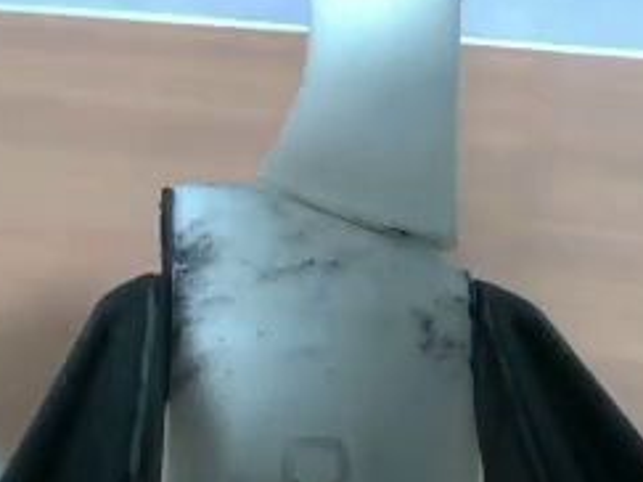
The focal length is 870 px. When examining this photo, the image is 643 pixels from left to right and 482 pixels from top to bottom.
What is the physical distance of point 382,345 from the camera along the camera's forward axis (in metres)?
0.122

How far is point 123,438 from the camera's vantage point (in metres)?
0.094

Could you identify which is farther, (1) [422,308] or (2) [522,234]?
(2) [522,234]

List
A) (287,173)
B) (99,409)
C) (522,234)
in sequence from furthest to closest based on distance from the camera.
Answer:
(522,234) > (287,173) > (99,409)

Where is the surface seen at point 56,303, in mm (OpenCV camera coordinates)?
(-169, 40, 540)

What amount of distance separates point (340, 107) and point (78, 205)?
49.7cm

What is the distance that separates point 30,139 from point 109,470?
602 millimetres

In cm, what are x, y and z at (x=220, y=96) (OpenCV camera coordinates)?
(-7.4, -10.4, 64.1)

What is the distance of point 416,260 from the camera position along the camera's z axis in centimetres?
12.7

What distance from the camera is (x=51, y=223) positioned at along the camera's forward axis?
1.931 feet

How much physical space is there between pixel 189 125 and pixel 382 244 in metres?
0.519

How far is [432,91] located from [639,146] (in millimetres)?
484

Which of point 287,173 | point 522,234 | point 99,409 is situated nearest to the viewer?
point 99,409

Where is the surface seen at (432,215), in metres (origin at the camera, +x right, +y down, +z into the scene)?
(0.016, -0.003, 0.128)

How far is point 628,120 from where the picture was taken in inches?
23.31

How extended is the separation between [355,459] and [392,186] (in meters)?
0.040

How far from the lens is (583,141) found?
583mm

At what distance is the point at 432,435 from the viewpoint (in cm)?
12.0

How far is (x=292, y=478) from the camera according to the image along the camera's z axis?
4.57 inches

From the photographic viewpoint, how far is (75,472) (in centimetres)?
9.0

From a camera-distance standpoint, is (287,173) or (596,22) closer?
(287,173)

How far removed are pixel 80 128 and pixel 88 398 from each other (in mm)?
579

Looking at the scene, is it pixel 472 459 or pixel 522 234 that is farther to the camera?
pixel 522 234
